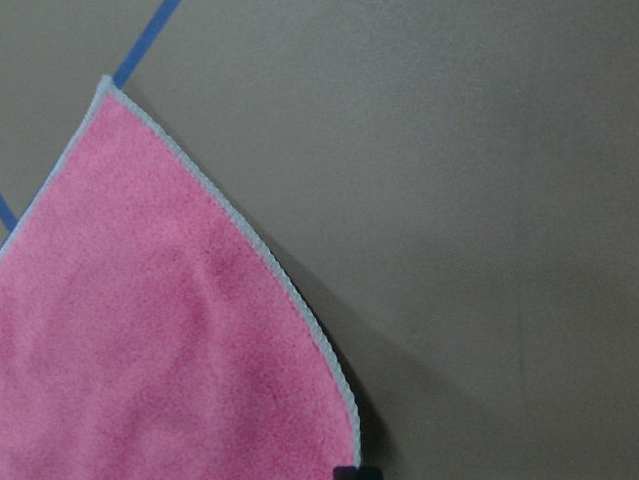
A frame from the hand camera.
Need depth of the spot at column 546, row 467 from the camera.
About 16.2 centimetres.
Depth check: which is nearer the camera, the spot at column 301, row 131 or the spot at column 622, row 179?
The spot at column 622, row 179.
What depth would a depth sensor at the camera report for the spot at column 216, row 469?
About 20.9 centimetres.
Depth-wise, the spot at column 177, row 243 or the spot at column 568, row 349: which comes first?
The spot at column 568, row 349.
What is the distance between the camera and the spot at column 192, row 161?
About 23.3 centimetres.
